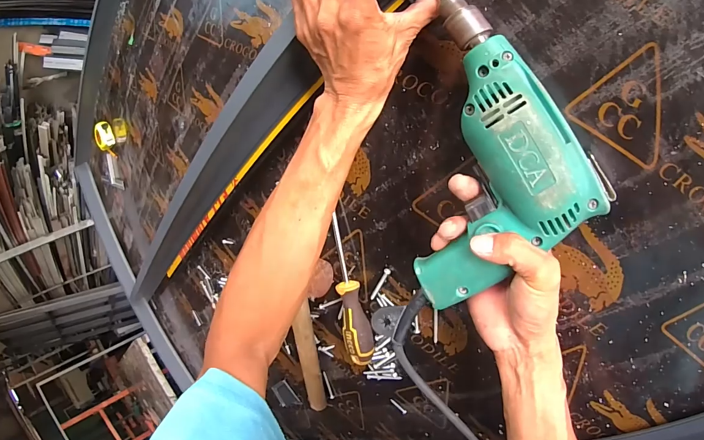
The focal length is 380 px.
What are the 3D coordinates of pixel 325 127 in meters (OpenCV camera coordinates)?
(-0.021, -0.071, 0.283)

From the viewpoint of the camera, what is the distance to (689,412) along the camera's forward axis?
21.1 cm

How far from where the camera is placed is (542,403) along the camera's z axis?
24.4 cm

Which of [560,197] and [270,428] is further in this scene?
[270,428]

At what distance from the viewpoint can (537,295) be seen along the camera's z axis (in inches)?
8.90

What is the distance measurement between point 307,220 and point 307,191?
0.076ft

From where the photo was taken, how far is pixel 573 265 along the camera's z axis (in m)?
0.269

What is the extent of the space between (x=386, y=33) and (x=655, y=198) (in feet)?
0.760

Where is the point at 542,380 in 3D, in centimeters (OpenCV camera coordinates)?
(14.6, 12.5, 24.5)

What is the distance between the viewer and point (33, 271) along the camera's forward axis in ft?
6.662

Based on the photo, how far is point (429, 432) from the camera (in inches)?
17.36

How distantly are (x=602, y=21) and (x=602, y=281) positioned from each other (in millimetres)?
204

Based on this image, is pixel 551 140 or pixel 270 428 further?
pixel 270 428

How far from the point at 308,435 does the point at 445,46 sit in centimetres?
72.1

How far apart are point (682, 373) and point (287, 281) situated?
1.191ft

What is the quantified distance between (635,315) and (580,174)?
143 mm

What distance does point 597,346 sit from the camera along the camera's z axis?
0.268m

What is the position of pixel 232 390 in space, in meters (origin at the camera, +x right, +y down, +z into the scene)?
(-0.085, 0.120, 0.237)

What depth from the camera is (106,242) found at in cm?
106.1

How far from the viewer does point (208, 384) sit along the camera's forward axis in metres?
0.233
